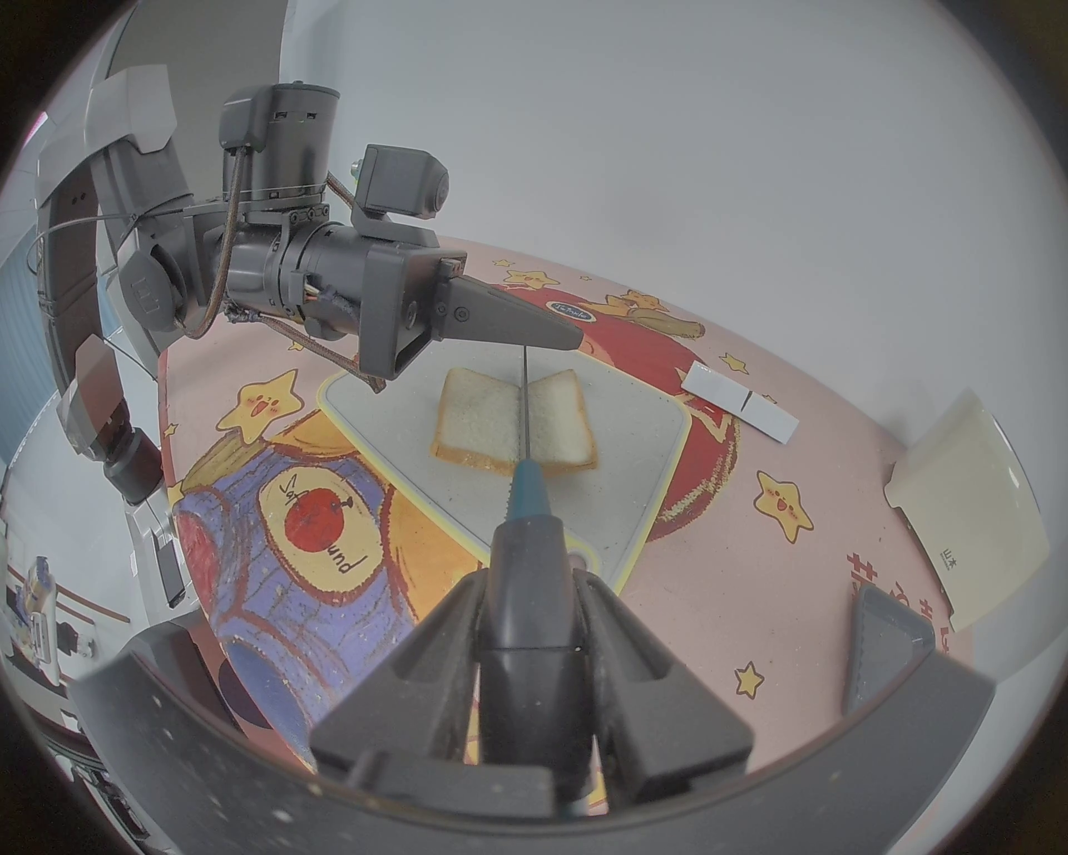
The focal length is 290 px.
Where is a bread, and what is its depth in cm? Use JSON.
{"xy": [479, 419], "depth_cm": 18.3}
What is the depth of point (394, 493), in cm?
15.7
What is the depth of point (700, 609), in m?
0.127
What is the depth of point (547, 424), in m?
0.188
